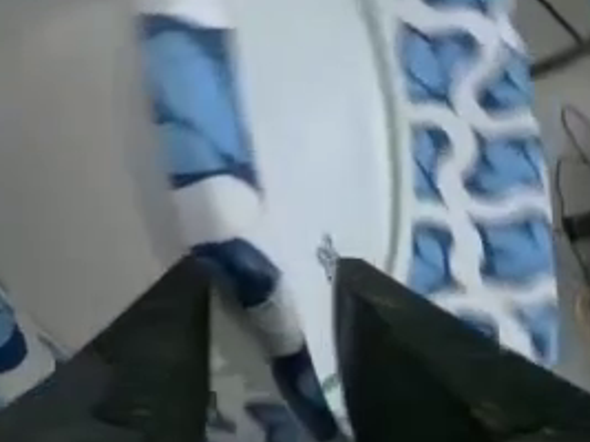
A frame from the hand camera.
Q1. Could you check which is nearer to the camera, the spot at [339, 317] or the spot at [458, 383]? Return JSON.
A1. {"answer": "spot at [458, 383]"}

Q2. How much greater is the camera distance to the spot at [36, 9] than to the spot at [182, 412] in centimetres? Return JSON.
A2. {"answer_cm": 8.3}

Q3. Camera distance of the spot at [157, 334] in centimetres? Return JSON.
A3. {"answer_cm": 7.7}

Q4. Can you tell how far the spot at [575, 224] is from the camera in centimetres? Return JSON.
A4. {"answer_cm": 239.2}

